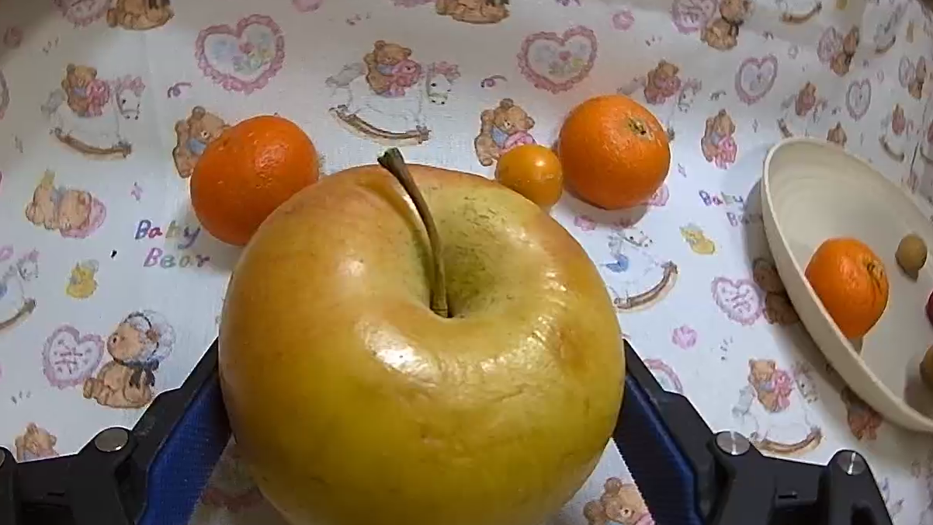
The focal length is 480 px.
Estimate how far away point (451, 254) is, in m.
0.091
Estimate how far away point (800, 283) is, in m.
0.142
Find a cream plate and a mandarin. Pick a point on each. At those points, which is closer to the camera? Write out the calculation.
Cream plate: at (818, 192), depth ≈ 20.9 cm
Mandarin: at (258, 164), depth ≈ 15.4 cm
Depths: 15.4 < 20.9
Closer: mandarin
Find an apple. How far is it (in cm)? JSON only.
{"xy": [413, 437], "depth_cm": 6.4}
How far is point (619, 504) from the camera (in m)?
0.113
